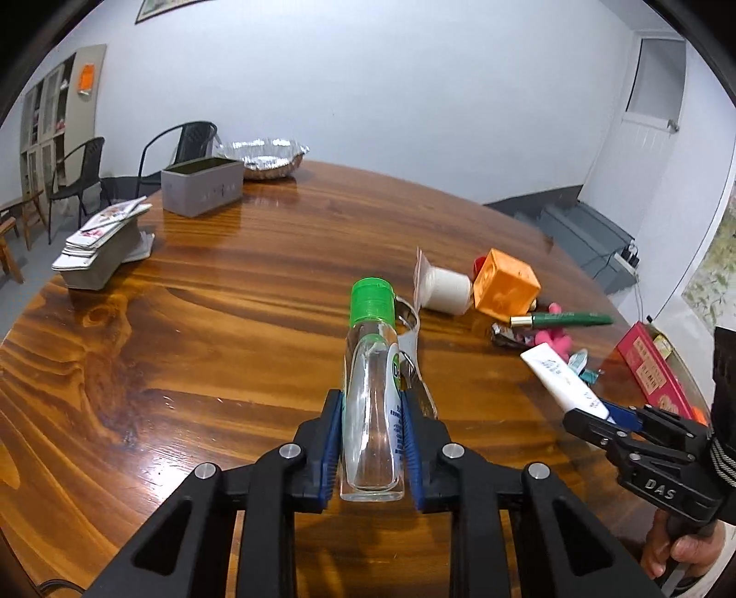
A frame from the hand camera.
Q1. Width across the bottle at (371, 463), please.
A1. Somewhere near 2.2 cm.

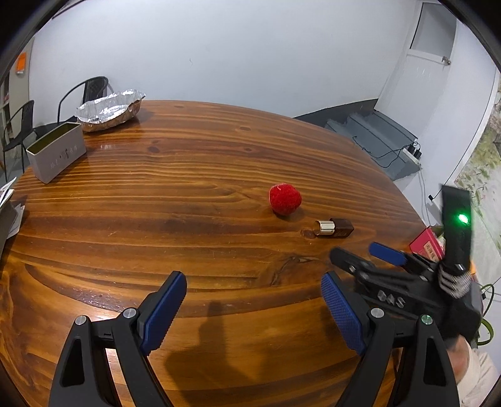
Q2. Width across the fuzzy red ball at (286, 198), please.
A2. Somewhere near 3.9 cm.

